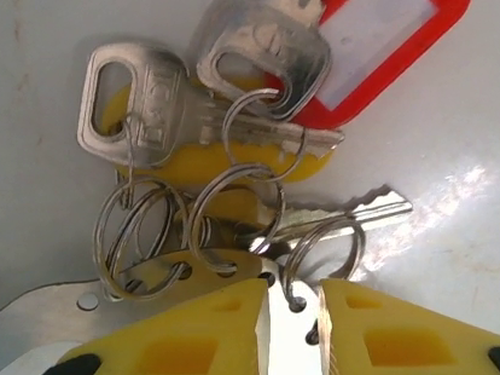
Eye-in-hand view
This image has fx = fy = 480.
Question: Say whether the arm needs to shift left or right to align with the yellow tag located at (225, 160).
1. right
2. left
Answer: 2. left

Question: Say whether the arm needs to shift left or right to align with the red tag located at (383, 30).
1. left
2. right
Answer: 2. right

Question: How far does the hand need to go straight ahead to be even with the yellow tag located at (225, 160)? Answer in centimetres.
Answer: 1.7 cm

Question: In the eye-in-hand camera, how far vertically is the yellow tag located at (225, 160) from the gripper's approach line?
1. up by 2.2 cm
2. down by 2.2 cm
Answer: 1. up by 2.2 cm

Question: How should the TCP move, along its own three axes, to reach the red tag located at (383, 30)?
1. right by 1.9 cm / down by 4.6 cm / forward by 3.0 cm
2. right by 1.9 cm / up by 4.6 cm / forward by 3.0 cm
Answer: 2. right by 1.9 cm / up by 4.6 cm / forward by 3.0 cm

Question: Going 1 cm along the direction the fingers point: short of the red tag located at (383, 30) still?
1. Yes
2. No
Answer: 1. Yes

